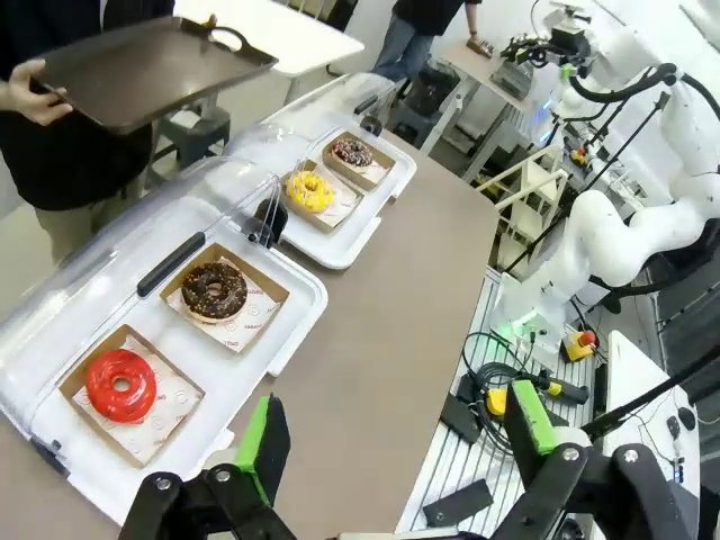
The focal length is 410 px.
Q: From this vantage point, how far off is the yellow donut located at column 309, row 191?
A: 750 mm
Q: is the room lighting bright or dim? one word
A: Bright
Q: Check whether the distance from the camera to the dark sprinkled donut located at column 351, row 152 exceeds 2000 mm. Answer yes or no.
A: No
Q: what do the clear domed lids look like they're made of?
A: They look like transparent plastic.
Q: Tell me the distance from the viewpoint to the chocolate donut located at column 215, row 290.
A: 551 mm
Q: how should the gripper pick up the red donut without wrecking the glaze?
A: Gently, by its box edges
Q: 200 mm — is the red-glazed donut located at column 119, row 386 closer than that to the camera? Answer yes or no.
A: No
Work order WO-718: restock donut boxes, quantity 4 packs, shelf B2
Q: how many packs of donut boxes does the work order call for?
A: 4 packs
